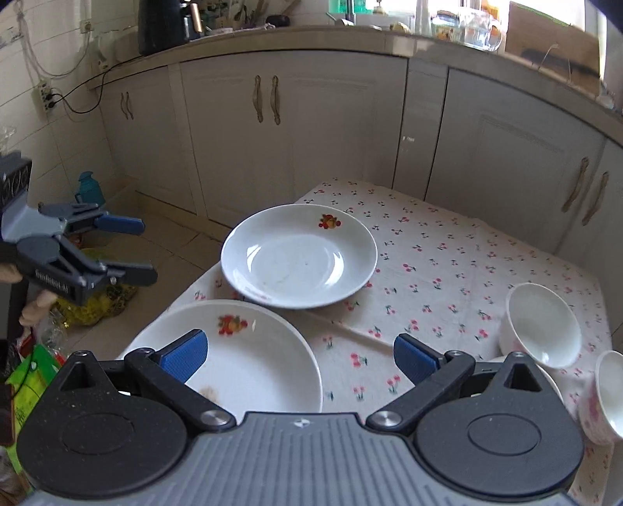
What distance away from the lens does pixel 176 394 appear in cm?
6.2

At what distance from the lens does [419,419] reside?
0.188 ft

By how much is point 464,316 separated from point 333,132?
0.562 m

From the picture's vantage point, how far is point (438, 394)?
0.213 ft

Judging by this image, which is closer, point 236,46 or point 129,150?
point 236,46

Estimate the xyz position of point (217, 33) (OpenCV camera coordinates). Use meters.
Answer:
(-0.335, -0.922, 0.834)

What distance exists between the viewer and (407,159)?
61.9 cm

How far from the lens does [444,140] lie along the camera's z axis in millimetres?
538

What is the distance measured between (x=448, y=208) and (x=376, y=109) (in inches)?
11.50

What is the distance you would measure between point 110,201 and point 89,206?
1.316 meters

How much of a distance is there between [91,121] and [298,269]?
1.632 m

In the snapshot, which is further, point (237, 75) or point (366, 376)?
point (237, 75)

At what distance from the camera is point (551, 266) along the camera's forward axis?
33.9cm

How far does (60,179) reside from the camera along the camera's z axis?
111.8 centimetres

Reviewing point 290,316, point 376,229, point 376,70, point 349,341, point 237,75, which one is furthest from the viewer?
point 237,75

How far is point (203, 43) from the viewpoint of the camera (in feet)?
2.029

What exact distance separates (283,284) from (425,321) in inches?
6.49

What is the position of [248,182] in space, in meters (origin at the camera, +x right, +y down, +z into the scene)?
(-0.184, -0.287, 0.951)

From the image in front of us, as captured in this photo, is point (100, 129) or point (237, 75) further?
point (100, 129)

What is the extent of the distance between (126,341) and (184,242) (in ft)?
1.810

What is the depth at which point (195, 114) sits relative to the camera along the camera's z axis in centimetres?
86.8

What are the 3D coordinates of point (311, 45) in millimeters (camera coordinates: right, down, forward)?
(20, -494, 512)

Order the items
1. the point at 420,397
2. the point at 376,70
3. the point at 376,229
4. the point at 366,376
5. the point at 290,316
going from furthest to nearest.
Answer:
the point at 376,70
the point at 376,229
the point at 290,316
the point at 366,376
the point at 420,397
